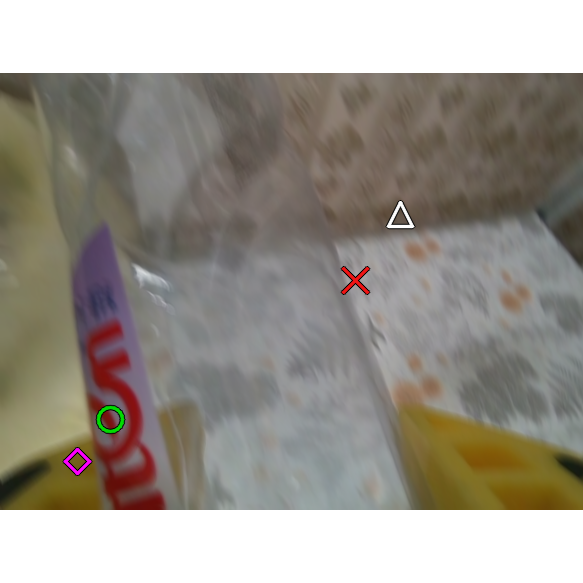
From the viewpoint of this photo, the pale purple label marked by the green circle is 7.8cm away.
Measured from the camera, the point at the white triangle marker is 65.0cm away.
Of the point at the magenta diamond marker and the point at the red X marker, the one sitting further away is the point at the red X marker.
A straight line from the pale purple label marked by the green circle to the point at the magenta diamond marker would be 1.3cm long.
